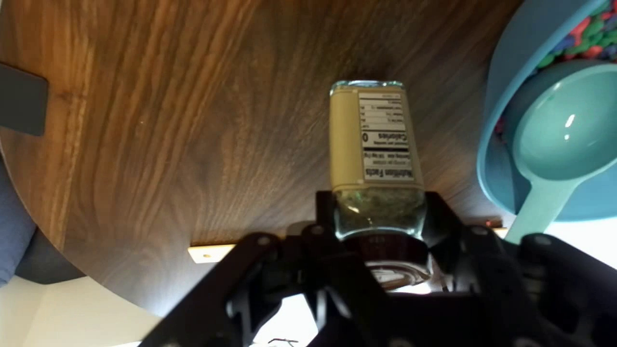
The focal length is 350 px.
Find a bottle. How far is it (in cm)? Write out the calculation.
Location: (376, 175)
Endpoints: (332, 188), (421, 179)
Size in the image = √((421 - 332)² + (188 - 179)²) = 89 px
True size ≈ 3.9 cm
Depth = focal length · true size / size in the image = 350 · 3.9 / 89 = 15.3 cm
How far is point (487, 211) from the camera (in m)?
0.328
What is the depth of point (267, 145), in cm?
24.4
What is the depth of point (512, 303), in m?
0.082
